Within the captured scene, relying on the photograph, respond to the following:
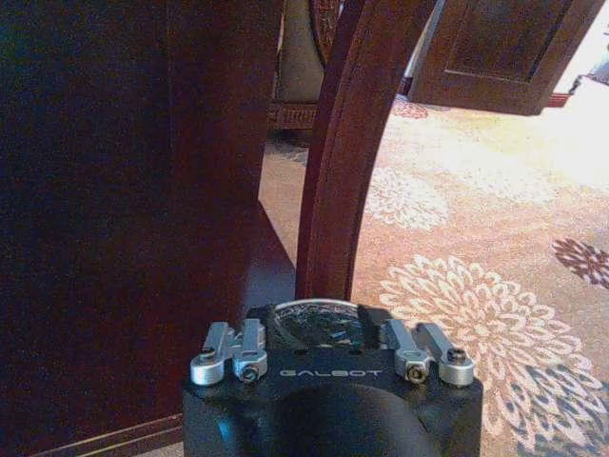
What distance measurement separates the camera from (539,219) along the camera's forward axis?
116.0cm

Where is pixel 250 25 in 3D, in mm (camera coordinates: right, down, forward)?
(-81, -333, 596)

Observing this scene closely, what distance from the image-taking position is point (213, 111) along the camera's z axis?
2.167 feet

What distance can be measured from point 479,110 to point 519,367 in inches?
65.96

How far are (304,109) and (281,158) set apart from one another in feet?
0.534

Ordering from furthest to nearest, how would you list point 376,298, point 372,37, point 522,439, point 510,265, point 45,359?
1. point 510,265
2. point 376,298
3. point 522,439
4. point 45,359
5. point 372,37

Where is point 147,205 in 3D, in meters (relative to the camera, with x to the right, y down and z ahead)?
(-0.293, -0.050, 0.705)

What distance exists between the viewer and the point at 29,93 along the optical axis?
1.805ft

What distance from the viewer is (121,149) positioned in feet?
2.095

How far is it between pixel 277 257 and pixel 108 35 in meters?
0.446

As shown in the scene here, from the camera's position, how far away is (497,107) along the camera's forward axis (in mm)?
2005

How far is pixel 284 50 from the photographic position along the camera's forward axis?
1.015m

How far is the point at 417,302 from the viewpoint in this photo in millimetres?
779

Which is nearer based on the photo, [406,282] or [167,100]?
[167,100]

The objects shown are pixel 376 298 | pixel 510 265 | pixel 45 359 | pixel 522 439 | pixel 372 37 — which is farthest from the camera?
pixel 510 265

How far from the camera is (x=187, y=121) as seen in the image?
65.4 centimetres

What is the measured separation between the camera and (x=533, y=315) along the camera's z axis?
0.809 m

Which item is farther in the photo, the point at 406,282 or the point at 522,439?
the point at 406,282

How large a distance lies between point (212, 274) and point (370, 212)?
1.692 feet

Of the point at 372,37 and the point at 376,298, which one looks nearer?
the point at 372,37

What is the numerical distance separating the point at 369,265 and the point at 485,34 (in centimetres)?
153.8

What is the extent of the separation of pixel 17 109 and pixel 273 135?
0.814 metres

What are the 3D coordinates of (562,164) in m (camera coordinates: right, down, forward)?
(1.131, -0.291, 1.595)
